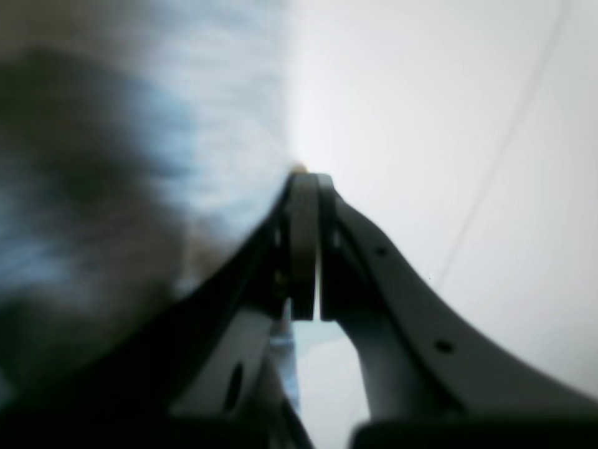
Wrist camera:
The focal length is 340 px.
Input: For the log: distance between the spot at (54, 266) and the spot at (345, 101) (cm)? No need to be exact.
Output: Approx. 9 cm.
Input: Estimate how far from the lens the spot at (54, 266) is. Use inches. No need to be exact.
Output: Approx. 4 in.
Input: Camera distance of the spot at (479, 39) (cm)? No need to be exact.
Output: Approx. 12 cm.
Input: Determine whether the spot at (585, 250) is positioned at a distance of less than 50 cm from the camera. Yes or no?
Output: Yes.
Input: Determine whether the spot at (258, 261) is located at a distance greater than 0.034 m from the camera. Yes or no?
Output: Yes.
